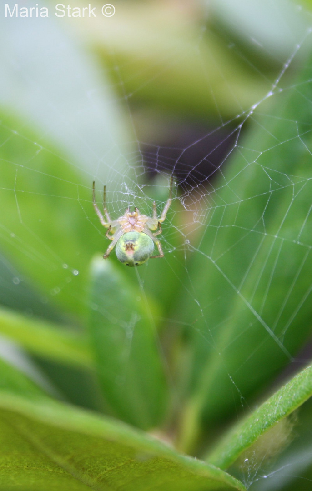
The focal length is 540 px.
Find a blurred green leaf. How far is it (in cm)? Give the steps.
Position in the image: (127, 347)
Edges: (100, 257), (146, 428)
Apparent size = sqrt((146 - 100)^2 + (428 - 257)^2) = 177 px
Actual size ≈ 1.8 cm
Depth = focal length * actual size / apparent size = 540 * 1.8 / 177 = 5.5 cm
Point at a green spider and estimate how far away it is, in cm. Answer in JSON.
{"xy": [133, 232], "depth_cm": 6.8}
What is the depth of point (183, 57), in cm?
6.8
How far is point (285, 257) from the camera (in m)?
0.052
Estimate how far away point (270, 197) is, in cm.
5.4
